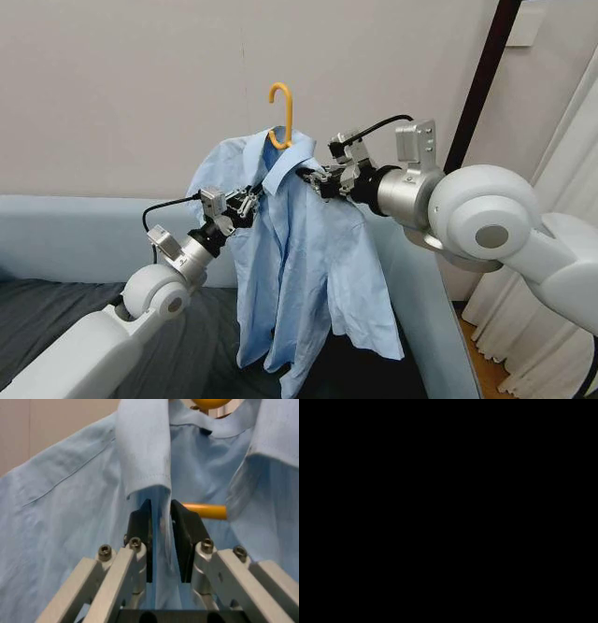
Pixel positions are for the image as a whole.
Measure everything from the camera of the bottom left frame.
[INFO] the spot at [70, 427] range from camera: 49.7 centimeters.
